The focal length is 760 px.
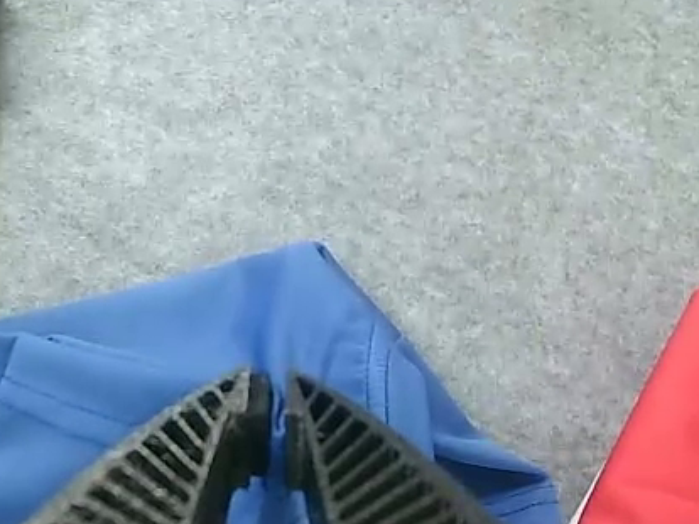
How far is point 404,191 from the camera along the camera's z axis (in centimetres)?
36.3

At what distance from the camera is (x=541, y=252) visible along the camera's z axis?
0.357 metres

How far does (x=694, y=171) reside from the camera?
15.27 inches

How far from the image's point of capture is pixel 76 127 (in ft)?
1.169

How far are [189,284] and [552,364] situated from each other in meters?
0.159

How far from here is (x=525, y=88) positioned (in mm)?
399

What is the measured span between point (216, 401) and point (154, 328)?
17.3 centimetres

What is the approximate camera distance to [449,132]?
0.381m

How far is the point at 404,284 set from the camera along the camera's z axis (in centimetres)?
34.2

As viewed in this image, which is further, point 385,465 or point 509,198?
point 509,198

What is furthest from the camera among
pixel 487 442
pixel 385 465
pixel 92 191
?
pixel 92 191

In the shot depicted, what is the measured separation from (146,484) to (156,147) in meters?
0.274

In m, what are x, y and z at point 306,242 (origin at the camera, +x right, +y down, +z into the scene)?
(-0.018, -0.008, 0.312)

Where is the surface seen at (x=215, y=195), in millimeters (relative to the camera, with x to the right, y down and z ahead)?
(-62, -31, 350)

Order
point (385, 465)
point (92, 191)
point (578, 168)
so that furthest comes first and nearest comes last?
point (578, 168) → point (92, 191) → point (385, 465)

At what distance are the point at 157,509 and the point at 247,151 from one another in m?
0.276

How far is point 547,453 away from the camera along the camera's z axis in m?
0.317

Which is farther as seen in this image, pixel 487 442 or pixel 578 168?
pixel 578 168

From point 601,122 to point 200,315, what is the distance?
0.750ft

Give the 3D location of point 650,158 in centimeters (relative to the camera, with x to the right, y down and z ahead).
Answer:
(14.9, -5.1, 38.8)

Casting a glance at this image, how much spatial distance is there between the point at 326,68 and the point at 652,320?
0.643 ft

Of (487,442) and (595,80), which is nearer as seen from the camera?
(487,442)

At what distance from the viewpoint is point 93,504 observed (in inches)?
3.89
